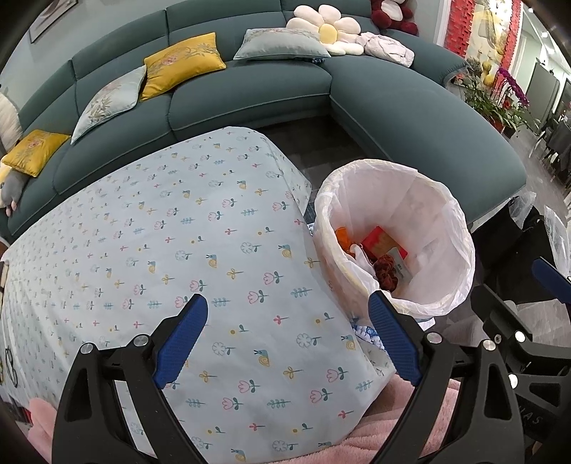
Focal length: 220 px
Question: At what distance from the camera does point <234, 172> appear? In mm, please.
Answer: Approx. 358 millimetres

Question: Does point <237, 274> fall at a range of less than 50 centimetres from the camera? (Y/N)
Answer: Y

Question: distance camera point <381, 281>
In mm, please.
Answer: Approx. 345 millimetres

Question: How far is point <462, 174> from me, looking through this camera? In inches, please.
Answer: Approx. 16.9 inches

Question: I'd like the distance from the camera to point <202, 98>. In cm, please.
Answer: Approx. 68.8 centimetres

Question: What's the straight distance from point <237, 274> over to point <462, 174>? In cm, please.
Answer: Approx. 59.0 centimetres

